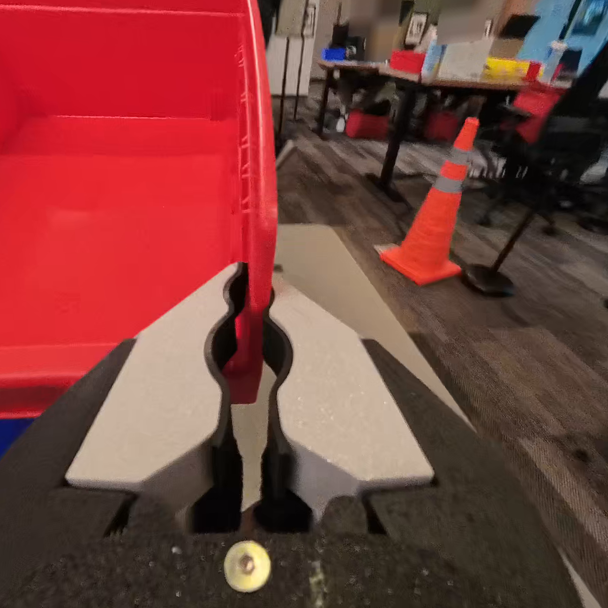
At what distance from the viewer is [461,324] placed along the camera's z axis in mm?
1688

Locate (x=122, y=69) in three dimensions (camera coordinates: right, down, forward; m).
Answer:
(-0.147, -0.186, 0.282)

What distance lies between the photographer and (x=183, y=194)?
10.13 inches

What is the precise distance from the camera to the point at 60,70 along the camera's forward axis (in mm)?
273

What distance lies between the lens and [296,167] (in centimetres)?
327.4

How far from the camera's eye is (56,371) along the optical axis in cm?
11.5

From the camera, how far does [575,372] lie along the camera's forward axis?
1541 millimetres

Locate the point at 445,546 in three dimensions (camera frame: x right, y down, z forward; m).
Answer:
(0.020, 0.035, 0.058)

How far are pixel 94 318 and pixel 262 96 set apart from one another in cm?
13.7

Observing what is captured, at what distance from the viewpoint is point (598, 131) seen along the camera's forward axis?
242.0 cm

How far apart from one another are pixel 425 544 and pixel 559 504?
1.297 metres

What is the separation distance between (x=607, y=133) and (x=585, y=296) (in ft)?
3.677

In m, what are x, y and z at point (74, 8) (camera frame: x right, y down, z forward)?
(-0.167, -0.213, 0.252)

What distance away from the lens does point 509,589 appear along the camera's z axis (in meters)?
0.055

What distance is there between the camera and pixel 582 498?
3.652 feet

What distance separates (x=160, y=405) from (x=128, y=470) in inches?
0.59
